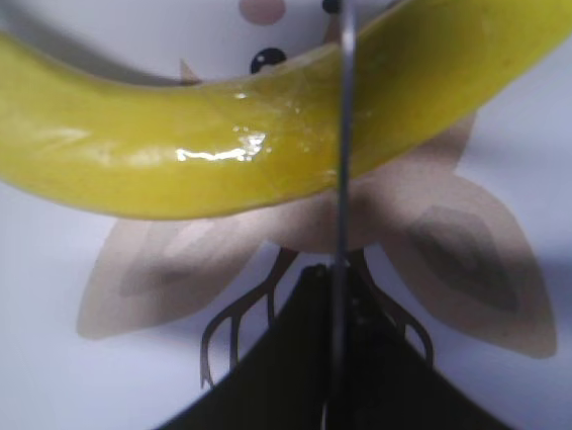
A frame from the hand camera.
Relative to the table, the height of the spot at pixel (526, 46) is 21mm.
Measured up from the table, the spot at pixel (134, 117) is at 31mm.
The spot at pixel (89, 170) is 31mm above the table.
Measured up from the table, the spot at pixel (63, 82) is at 29mm.
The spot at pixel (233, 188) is 29mm above the table.
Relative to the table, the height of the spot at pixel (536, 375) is 0mm.
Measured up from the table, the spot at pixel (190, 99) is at 30mm.
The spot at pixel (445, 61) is 26mm above the table.
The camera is 141mm above the table.
